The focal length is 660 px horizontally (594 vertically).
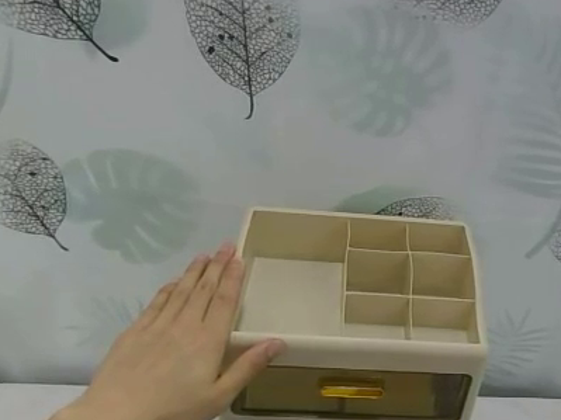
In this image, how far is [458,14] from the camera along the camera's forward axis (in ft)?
1.879

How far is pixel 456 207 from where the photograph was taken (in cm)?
66.7

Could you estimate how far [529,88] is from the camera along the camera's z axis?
0.605m

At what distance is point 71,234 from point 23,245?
4.8 cm

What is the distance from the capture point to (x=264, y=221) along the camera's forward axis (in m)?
0.616

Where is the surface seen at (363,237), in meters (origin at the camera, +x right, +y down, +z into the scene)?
(0.074, 0.027, 0.589)

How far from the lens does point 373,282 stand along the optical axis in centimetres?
55.4

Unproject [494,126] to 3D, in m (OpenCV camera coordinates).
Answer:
(0.208, -0.092, 0.629)

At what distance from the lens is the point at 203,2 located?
0.591 metres

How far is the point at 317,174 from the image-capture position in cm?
67.2

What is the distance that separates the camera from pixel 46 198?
729mm

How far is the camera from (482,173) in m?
0.654

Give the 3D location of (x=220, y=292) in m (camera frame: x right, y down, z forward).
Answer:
(-0.043, 0.069, 0.515)
